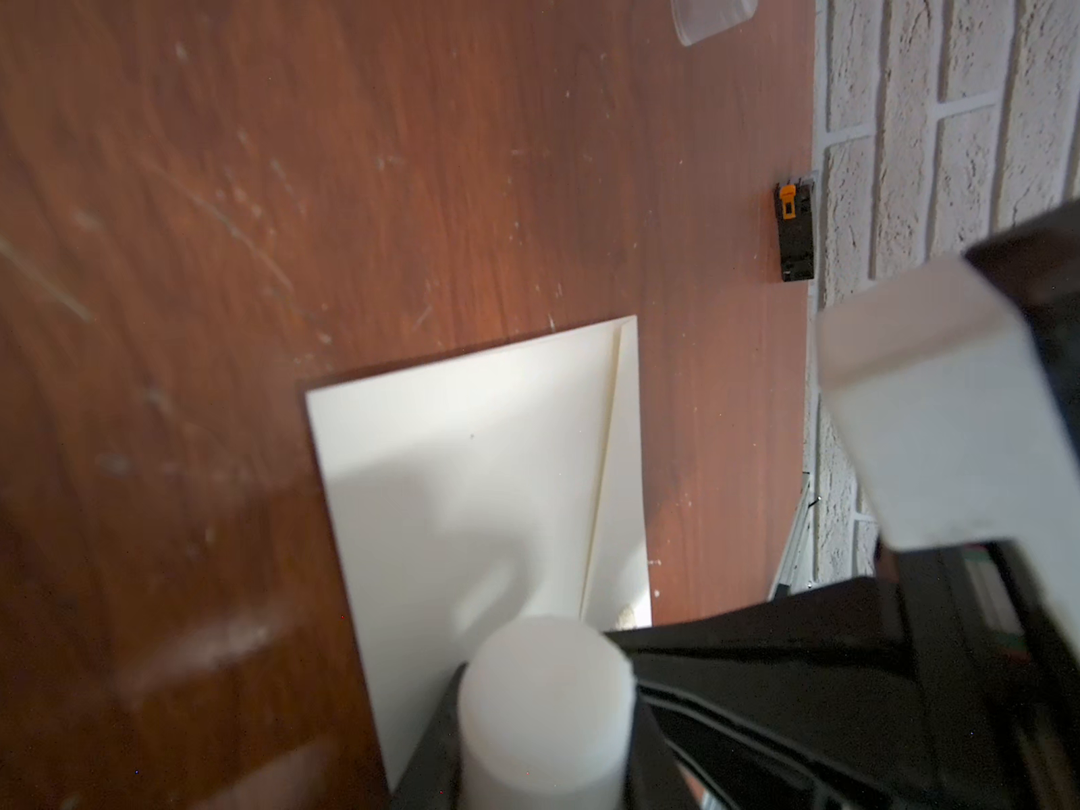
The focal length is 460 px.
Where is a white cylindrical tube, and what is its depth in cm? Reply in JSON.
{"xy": [547, 690], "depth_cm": 6.0}
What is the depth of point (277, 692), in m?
0.066
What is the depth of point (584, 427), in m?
0.130
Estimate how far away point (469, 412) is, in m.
0.094
